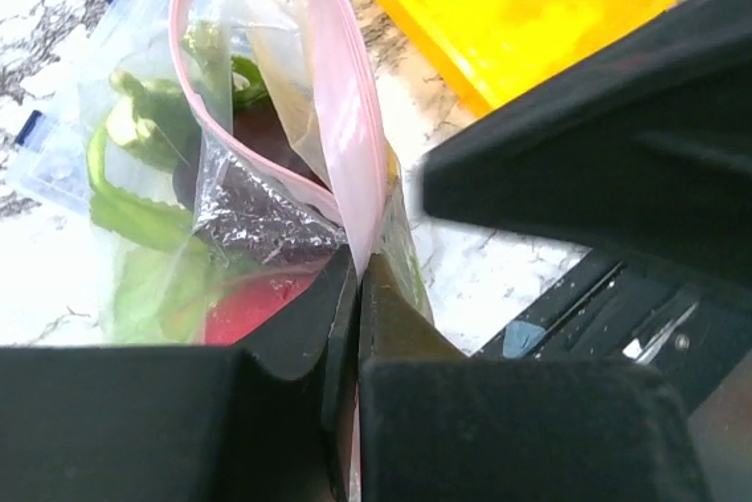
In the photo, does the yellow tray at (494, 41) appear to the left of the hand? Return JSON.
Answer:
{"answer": false}
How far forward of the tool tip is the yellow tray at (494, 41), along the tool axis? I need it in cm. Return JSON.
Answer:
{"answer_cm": 31.1}
